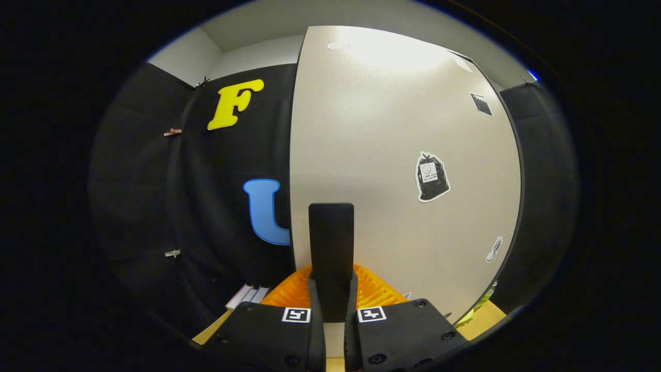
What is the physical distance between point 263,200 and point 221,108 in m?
0.571

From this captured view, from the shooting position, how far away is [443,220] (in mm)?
170

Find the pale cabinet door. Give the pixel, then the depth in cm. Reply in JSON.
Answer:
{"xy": [392, 155], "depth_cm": 16.7}

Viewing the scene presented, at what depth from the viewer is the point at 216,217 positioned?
58.1 cm

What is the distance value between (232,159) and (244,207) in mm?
238

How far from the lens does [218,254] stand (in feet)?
1.860

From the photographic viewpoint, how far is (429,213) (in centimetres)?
16.9

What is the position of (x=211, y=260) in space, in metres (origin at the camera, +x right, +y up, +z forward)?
(-0.551, -0.348, 0.549)

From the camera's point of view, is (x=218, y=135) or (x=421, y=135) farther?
(x=218, y=135)

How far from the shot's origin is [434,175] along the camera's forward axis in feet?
0.551

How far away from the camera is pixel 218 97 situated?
57.1cm

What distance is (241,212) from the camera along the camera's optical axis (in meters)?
0.597

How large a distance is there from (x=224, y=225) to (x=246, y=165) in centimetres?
30.2

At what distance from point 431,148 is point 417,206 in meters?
0.079

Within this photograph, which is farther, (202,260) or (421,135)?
(202,260)

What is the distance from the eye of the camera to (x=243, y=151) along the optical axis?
605mm

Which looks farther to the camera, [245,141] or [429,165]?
[245,141]

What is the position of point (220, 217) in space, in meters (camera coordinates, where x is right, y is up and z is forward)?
(-0.475, -0.117, 0.586)
